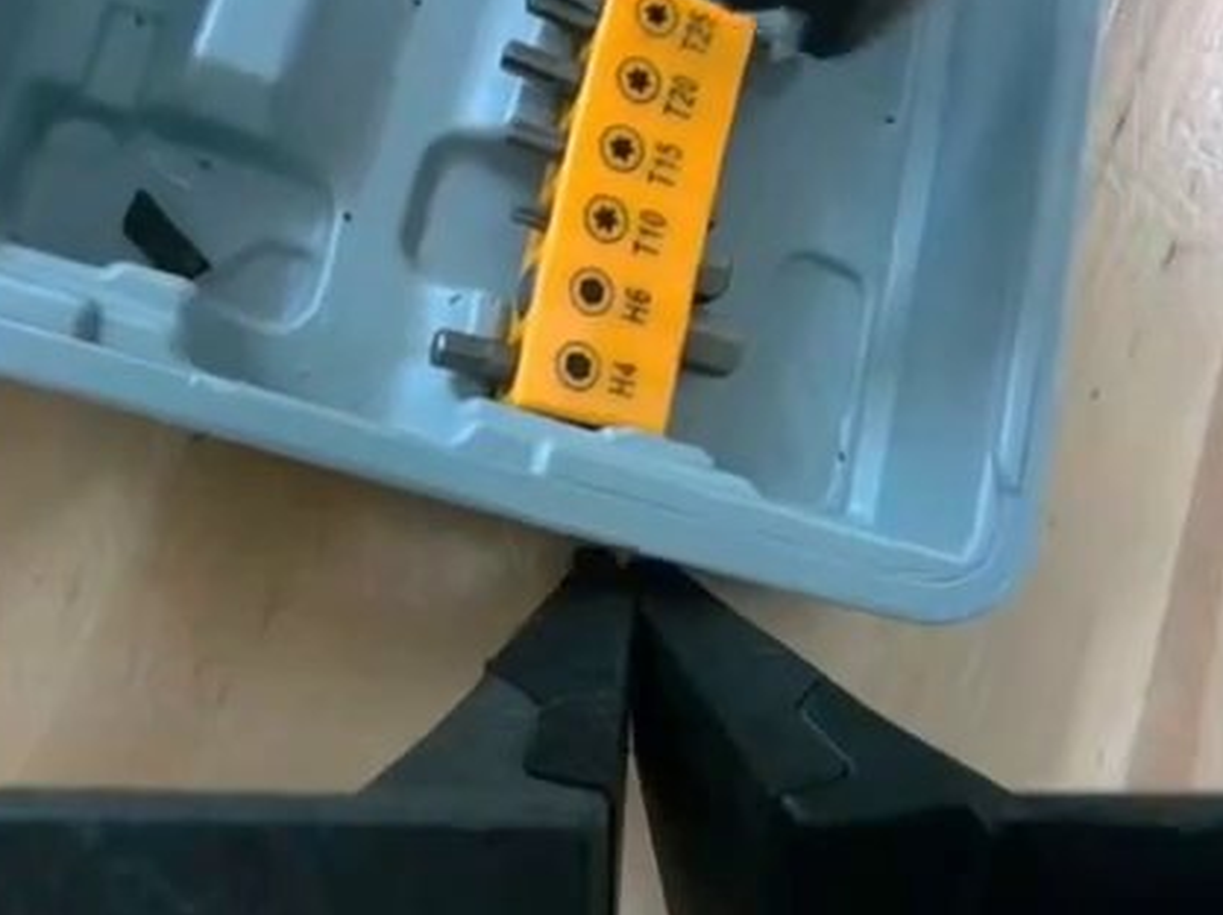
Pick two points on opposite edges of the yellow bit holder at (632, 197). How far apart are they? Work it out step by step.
True span ≈ 1.8 cm
Opposite edges: (548, 182), (711, 219)
Apparent span = sqrt((711 - 548)^2 + (219 - 182)^2) = 167 px
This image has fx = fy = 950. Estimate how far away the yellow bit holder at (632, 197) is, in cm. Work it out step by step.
Distance = focal length * true span / apparent span = 950 * 1.8 / 167 = 10.2 cm
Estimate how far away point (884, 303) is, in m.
0.117
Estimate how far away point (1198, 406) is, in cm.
14.2
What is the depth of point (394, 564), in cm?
10.5
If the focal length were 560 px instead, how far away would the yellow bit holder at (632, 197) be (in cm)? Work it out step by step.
Distance = focal length * true span / apparent span = 560 * 1.8 / 167 = 6.0 cm
